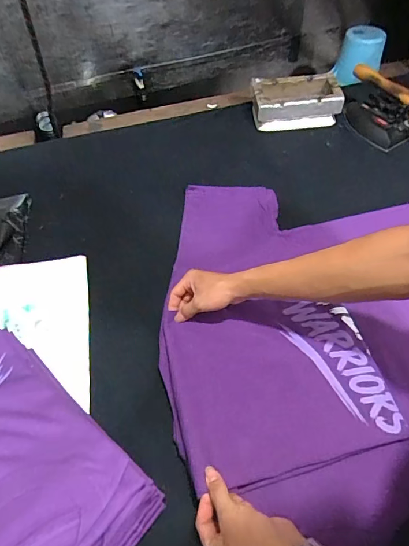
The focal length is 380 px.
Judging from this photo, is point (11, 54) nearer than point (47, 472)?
No

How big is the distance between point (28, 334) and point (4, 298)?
0.281ft

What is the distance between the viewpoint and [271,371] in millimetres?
599

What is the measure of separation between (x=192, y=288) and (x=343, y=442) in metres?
0.318

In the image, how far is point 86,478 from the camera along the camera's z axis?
41.2 centimetres

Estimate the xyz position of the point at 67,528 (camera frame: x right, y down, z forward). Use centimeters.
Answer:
(-13.9, 25.9, 38.4)

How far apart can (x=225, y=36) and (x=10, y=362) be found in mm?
1265

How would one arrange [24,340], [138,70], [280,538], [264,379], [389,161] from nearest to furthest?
[280,538], [264,379], [24,340], [389,161], [138,70]

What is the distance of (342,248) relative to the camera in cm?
49.0

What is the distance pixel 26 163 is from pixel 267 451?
0.851m

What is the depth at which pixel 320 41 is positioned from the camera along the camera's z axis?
144.8 centimetres

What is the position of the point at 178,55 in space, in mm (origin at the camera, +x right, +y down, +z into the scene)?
(-88, -743, 1293)

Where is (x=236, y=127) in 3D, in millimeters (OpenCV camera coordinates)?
(85, -383, 1000)

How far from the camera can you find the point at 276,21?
4.367 ft

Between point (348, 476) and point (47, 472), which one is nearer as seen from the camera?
point (47, 472)

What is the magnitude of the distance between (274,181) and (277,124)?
0.146 metres

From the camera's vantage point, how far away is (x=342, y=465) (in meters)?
0.524

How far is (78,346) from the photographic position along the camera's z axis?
0.655m

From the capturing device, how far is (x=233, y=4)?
122.6cm

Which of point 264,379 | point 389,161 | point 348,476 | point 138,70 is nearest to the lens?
point 348,476

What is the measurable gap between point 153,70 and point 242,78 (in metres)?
0.346

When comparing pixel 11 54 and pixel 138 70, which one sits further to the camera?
pixel 138 70

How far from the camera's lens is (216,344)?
2.048 ft
